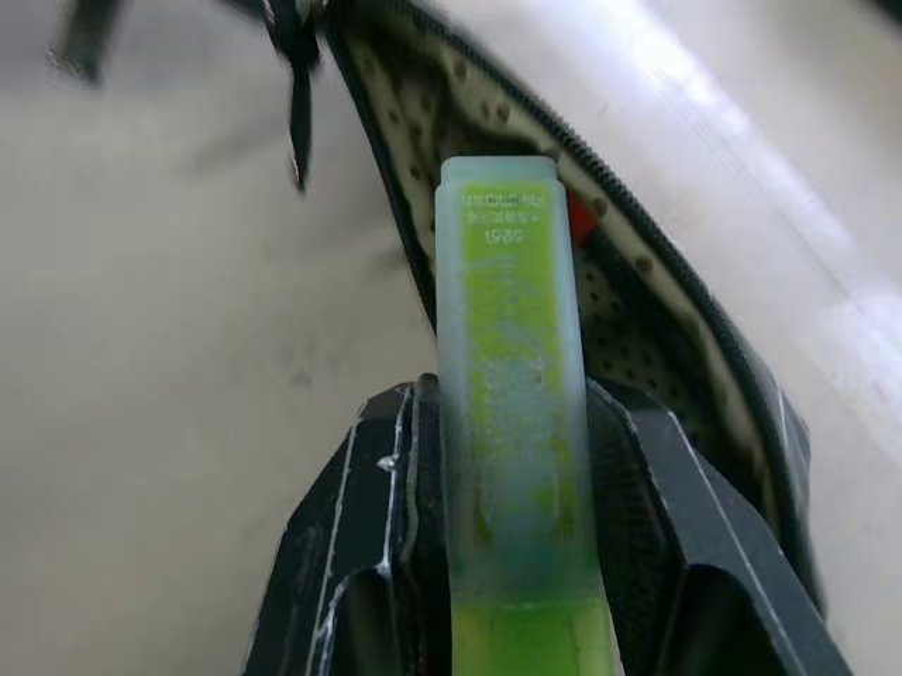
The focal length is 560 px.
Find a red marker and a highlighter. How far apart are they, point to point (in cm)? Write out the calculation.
Red marker: pixel (578, 217), depth ≈ 11.7 cm
Highlighter: pixel (510, 421), depth ≈ 8.8 cm
Difference in the image plane ≈ 4.3 cm
Depth difference = 11.7 - 8.8 = 2.9 cm
Straight-line distance = sqrt(difference in the image plane^2 + depth difference^2) = sqrt(4.3^2 + 2.9^2) = 5.2 cm
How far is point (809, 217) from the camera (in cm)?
22.3
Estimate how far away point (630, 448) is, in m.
0.072
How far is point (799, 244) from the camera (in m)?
0.218
